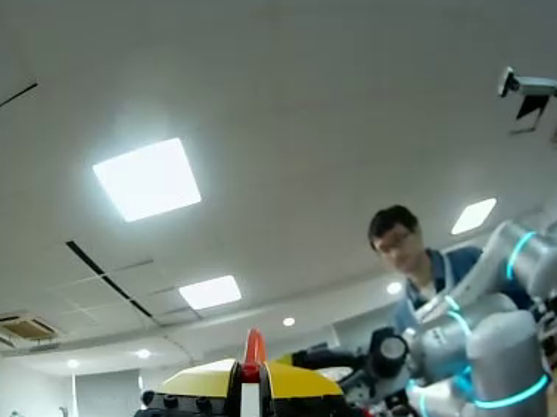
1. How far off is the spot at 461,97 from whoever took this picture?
2115 millimeters.
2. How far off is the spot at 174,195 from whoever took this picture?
2055 millimeters.
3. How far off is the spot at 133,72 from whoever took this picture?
1348 millimeters.
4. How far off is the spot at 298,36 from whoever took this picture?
1471 millimeters.
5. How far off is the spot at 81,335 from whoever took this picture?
3374 millimeters.
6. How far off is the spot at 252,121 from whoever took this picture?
1835 millimeters.
